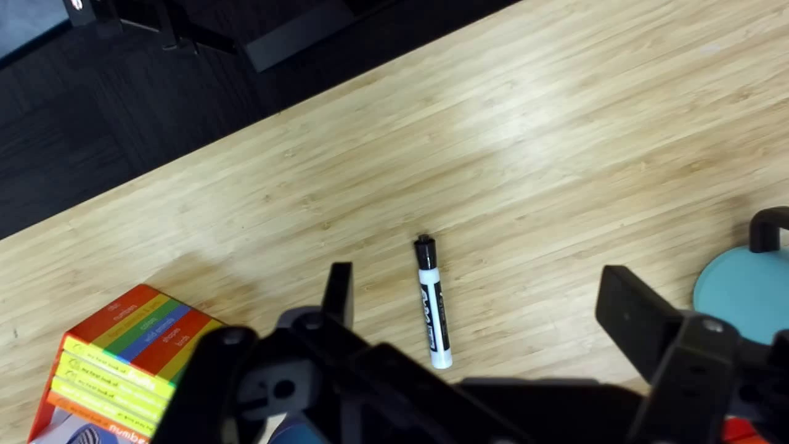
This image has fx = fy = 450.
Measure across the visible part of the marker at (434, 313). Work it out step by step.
Physical size ≈ 12.4 cm
Edges: (423, 234), (442, 368)
Size in the image = √((442 - 423)² + (368 - 234)²) = 135 px
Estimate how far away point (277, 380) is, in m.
0.112
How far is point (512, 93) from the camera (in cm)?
35.5
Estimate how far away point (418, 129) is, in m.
0.367
